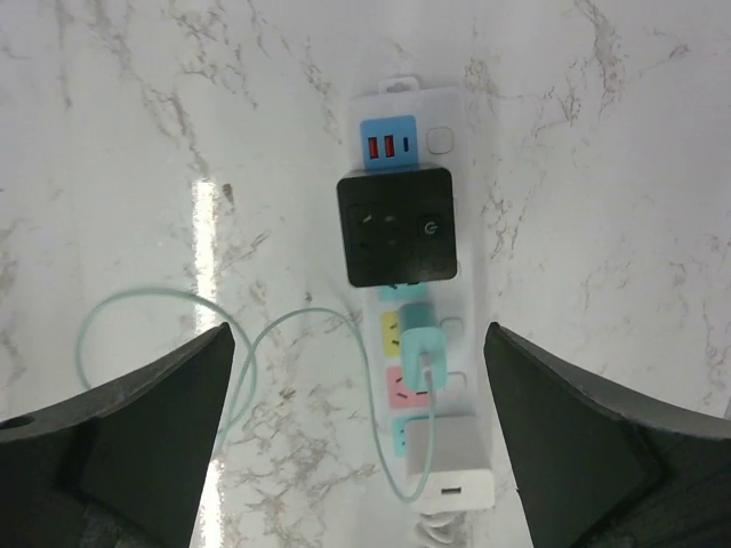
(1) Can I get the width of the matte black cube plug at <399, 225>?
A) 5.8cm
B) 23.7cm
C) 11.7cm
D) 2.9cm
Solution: A)
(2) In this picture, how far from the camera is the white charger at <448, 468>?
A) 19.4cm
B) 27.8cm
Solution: B)
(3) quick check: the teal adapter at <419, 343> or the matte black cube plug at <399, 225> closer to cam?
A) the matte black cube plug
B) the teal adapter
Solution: A)
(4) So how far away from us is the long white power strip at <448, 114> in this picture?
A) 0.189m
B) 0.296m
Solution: B)
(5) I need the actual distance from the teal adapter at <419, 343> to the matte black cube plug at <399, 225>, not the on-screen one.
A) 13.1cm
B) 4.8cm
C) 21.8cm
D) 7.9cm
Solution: D)
